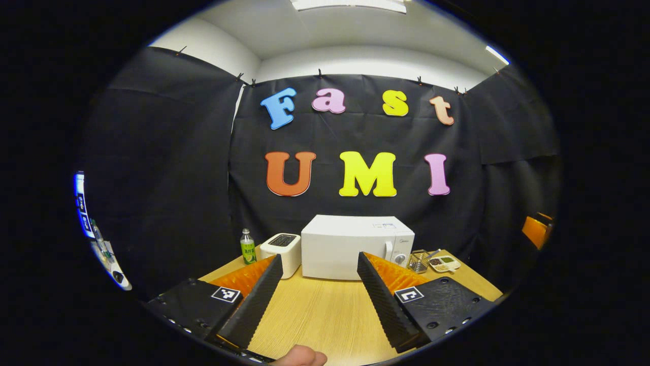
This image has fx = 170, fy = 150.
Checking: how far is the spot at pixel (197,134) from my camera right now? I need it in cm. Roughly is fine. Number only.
67

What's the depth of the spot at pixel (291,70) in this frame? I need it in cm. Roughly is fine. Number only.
97

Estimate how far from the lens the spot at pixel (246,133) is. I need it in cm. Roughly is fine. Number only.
93

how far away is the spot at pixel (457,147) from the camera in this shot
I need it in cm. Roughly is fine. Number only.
76

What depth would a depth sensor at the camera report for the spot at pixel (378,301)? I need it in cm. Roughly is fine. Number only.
7

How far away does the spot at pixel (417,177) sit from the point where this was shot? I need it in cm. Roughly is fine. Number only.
83

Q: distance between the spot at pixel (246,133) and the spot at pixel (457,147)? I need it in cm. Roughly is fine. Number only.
140

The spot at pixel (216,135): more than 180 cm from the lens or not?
No.

